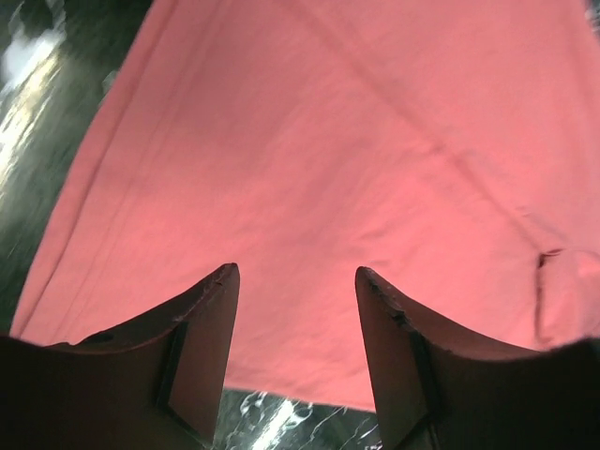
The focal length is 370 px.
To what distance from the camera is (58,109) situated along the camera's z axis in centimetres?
16.4

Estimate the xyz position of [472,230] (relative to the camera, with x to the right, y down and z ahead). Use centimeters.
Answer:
(14.5, 0.1, 30.8)

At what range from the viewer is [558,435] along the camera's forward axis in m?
0.04

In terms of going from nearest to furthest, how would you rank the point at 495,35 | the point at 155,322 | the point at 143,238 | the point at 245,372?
the point at 155,322, the point at 143,238, the point at 495,35, the point at 245,372

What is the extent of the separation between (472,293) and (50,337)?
1.101ft

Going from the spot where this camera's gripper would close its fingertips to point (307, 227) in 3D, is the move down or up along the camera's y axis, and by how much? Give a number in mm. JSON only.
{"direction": "up", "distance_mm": 20}

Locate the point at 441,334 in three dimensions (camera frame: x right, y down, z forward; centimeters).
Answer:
(3.1, 2.4, 8.1)

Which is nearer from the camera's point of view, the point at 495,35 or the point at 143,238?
the point at 143,238

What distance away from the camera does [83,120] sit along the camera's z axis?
0.17m

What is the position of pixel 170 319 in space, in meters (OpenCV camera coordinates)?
(-0.032, 0.022, 0.088)

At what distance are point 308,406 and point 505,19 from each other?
0.33 m

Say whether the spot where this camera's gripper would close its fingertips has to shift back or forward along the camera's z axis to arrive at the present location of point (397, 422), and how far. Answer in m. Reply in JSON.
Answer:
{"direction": "back", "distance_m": 0.059}

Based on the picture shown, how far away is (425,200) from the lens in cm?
27.2

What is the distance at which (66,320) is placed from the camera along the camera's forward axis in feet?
0.67

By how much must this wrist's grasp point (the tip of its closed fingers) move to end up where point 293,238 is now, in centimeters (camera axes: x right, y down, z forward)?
(-0.3, -1.3, 9.3)

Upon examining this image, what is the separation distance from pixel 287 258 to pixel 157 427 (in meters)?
0.18

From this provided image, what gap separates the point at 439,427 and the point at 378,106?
0.643 feet

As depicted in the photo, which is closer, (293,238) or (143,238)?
(143,238)

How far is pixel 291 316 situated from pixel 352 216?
8.7 cm

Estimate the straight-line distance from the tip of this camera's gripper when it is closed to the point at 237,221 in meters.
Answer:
0.08

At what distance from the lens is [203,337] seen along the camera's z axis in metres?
0.10

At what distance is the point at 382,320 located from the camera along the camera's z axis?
0.10 metres

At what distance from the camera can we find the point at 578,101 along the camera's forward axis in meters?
0.29

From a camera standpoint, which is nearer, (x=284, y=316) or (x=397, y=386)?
(x=397, y=386)

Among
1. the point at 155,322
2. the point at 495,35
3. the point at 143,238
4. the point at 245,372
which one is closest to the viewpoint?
the point at 155,322

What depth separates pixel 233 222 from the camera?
0.724ft

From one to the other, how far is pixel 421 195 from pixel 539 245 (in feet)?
0.55
